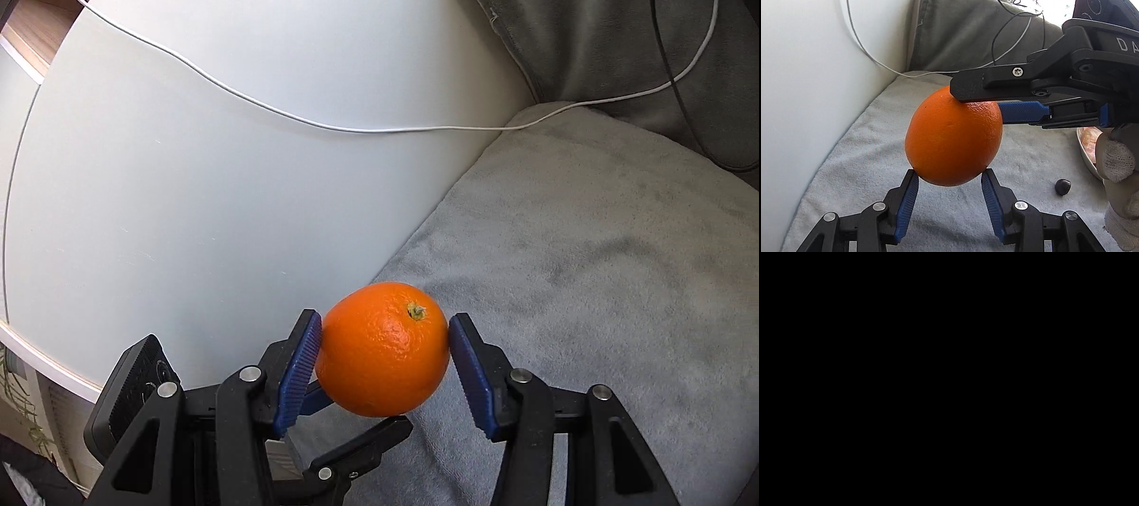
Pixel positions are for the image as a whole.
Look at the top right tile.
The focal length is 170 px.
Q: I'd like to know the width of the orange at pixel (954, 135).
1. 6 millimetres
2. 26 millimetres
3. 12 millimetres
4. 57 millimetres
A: 4. 57 millimetres
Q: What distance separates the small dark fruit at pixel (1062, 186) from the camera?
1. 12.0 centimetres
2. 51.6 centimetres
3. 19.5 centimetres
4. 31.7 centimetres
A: 3. 19.5 centimetres
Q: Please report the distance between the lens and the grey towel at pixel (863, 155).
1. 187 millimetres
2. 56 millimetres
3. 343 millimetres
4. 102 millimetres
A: 1. 187 millimetres
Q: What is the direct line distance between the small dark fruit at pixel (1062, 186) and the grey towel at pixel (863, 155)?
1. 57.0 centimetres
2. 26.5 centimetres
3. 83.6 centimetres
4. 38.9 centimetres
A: 2. 26.5 centimetres
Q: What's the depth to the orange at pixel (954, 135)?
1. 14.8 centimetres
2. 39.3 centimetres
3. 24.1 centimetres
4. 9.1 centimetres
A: 4. 9.1 centimetres
